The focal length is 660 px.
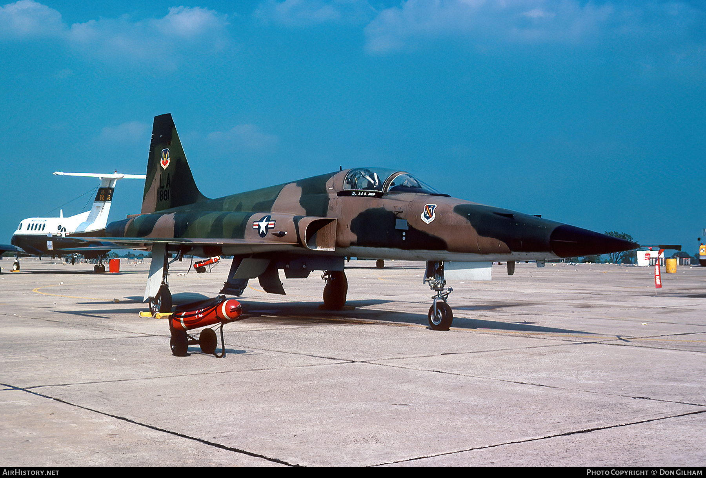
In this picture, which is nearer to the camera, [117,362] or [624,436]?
[624,436]

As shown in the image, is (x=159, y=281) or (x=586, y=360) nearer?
(x=586, y=360)

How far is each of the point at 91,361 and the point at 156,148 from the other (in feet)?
36.4

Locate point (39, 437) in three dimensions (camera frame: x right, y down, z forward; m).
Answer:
(-2.23, 1.41, 4.72)

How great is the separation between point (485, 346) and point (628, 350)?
1975 mm

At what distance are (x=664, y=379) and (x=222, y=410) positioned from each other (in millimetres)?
4641

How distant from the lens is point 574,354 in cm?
896

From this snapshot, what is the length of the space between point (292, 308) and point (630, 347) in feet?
30.3

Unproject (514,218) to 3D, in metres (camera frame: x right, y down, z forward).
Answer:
(2.56, -0.33, 10.55)

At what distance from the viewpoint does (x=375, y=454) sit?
4.37 meters

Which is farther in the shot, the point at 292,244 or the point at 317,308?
the point at 317,308

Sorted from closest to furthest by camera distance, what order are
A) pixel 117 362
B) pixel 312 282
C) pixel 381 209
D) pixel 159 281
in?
pixel 117 362, pixel 381 209, pixel 159 281, pixel 312 282

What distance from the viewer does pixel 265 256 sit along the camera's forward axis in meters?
14.8

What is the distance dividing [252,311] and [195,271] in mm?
35108

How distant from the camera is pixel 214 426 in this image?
5.11 metres

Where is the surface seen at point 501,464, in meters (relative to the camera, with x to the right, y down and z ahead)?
(0.92, 1.40, 4.13)

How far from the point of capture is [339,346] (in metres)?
9.69

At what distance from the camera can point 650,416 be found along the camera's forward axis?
540 centimetres

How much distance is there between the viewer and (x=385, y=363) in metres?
8.23

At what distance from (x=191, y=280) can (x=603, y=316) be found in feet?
78.5

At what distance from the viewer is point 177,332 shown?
8.62 m

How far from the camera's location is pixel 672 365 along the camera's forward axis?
802 centimetres

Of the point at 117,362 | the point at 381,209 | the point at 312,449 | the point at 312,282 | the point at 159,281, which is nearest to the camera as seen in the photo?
the point at 312,449
